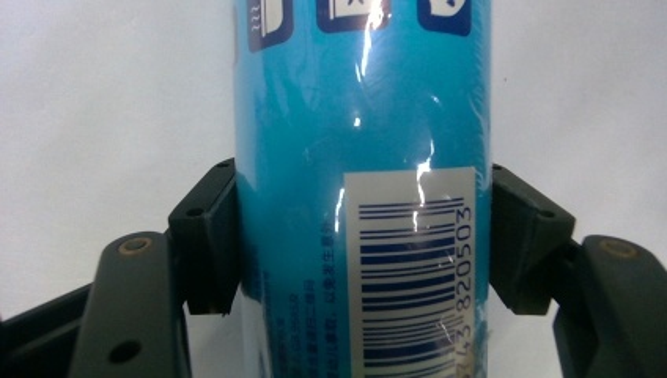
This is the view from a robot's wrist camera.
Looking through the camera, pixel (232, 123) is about one hundred five millimetres away.
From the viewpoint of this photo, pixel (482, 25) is sixty-one millimetres away.
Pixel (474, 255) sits sixty-two millimetres from the camera.
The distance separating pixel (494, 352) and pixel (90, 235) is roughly one hundred forty-three millimetres.
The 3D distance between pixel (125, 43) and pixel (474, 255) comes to one hundred ten millimetres.
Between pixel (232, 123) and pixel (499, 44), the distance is ninety-three millimetres.
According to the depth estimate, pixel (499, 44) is one hundred fifteen millimetres from the camera.
